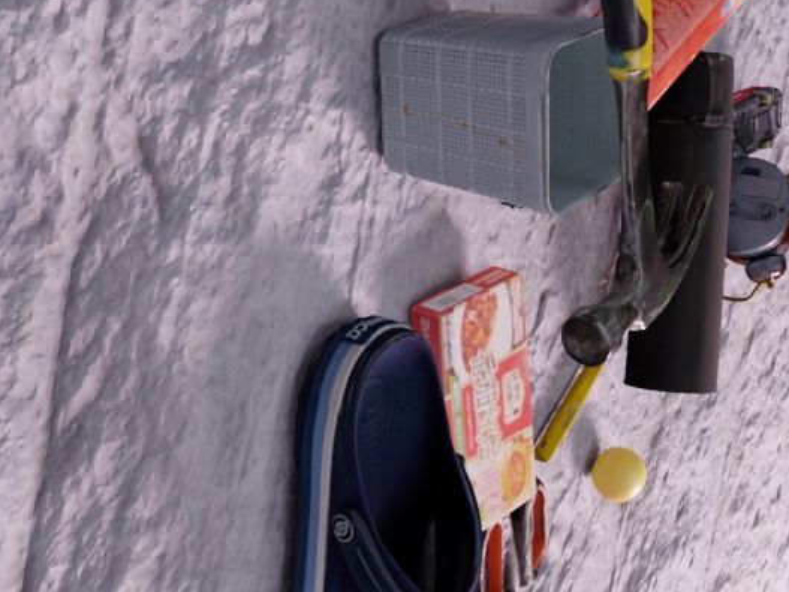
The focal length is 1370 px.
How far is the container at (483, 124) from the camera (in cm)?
73.0
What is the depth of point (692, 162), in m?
0.949
